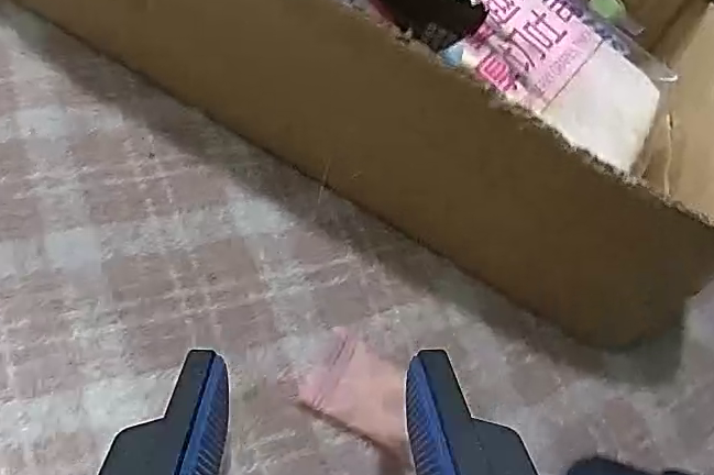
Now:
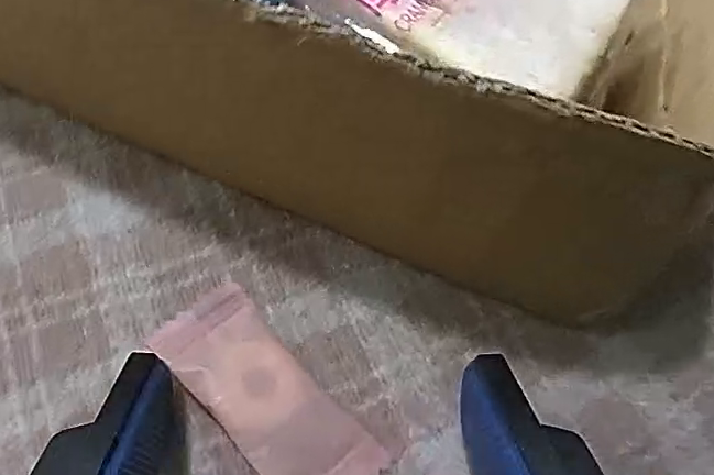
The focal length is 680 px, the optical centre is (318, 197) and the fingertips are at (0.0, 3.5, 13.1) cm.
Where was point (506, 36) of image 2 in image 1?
[583, 131]
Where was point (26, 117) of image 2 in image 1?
[179, 116]
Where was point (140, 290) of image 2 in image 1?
[298, 285]
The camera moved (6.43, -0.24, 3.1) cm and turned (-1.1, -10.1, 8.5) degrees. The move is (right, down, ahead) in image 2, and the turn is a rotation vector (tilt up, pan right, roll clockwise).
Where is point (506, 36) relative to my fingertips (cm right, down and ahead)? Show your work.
Same point in image 1: (583, 131)
Lens distortion: large, but it has little effect on this depth
Corrected for the turn = (583, 131) rotated by (1.1, 10.1, -8.5) degrees = (718, 60)
Disparity in x = 718 − 506 = 212 px
Pixels from centre = 718 − 318 = 400 px
Depth = (focal length × move right − pixels from centre × move ahead) ÷ disparity = (680 × 6.43 − 400 × 3.1) ÷ 212 = (4372.4 − 1240) ÷ 212 = 3132.4 ÷ 212 = 14.8 cm
Right of the camera ≈ 4.3 cm
Down from the camera ≈ -3.7 cm
Offset = (right, down, depth) − fingertips = (4.3, -3.7, 14.8) − (0.0, 3.5, 13.1) = (4.3, -7.2, 1.7) cm
Between the fingers? no
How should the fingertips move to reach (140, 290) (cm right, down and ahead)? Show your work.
Same point in image 1: (298, 285)
Lens distortion: small
Corrected for the turn = (298, 285) rotated by (1.1, 10.1, -8.5) degrees = (431, 266)
Disparity in x = 431 − 140 = 291 px
Pixels from centre = 431 − 318 = 113 px
Depth = (focal length × move right − pixels from centre × move ahead) ÷ disparity = (680 × 6.43 − 113 × 3.1) ÷ 291 = (4372.4 − 350.3) ÷ 291 = 4022.1 ÷ 291 = 13.8 cm
Right of the camera = (x − centre x) × depth ÷ focal length = (140 − 318) × 13.8 ÷ 680 = -3.6 cm
Down from the camera = (y − centre y) × depth ÷ focal length = (290 − 197) × 13.8 ÷ 680 = 1.9 cm
Offset = (right, down, depth) − fingertips = (-3.6, 1.9, 13.8) − (0.0, 3.5, 13.1) = (-3.6, -1.6, 0.7) cm
Between the fingers? maybe
